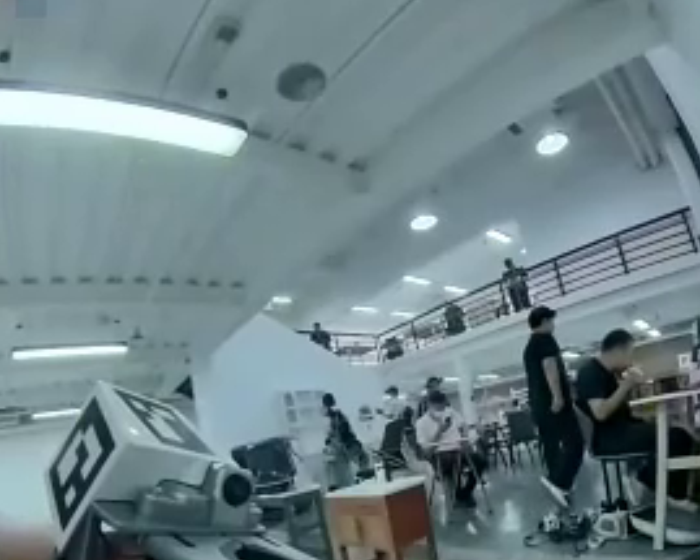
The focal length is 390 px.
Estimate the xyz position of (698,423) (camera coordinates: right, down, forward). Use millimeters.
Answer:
(1785, 552, 1513)

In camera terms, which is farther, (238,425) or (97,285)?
(238,425)

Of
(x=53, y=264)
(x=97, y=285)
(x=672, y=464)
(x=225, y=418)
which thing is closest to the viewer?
(x=672, y=464)

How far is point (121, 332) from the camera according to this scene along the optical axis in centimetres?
420.1

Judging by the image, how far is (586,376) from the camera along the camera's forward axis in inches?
90.27

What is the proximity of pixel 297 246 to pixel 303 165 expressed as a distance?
0.89 meters

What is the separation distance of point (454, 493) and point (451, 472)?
192mm

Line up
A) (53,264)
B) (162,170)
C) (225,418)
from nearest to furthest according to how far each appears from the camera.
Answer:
(162,170) → (53,264) → (225,418)

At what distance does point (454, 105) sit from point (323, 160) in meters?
0.87

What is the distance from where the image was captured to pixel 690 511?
138.8cm

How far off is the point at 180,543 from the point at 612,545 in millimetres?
2288

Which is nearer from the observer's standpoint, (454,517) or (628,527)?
(628,527)

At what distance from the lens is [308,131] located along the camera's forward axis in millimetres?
2480

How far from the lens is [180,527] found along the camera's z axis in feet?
0.47

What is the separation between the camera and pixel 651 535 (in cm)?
134.1

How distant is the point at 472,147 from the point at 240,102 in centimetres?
127.0

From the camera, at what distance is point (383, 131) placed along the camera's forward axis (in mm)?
2592

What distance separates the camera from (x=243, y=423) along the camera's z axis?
15.381 ft

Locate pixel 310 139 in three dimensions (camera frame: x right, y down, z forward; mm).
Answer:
(-234, -866, 2547)

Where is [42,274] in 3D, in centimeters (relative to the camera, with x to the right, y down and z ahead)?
(-249.4, -23.8, 292.7)

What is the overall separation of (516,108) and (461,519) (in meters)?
2.79

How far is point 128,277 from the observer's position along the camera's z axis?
133.44 inches

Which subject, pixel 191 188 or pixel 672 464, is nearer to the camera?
pixel 672 464
